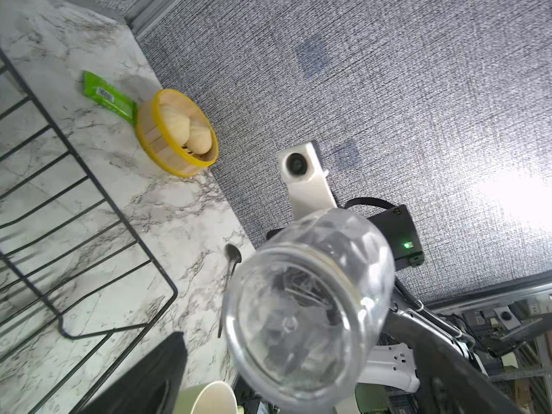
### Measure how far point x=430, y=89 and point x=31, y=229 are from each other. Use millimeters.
Estimated: 696 millimeters.

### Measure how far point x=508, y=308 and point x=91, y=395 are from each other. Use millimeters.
Estimated: 900 millimeters.

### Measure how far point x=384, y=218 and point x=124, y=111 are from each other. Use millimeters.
Estimated: 467 millimeters.

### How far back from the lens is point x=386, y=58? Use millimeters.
486 millimeters, roughly.

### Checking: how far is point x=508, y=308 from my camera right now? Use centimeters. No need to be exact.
Somewhere near 58 centimeters.

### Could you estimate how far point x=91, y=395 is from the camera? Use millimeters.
Around 243 millimeters.

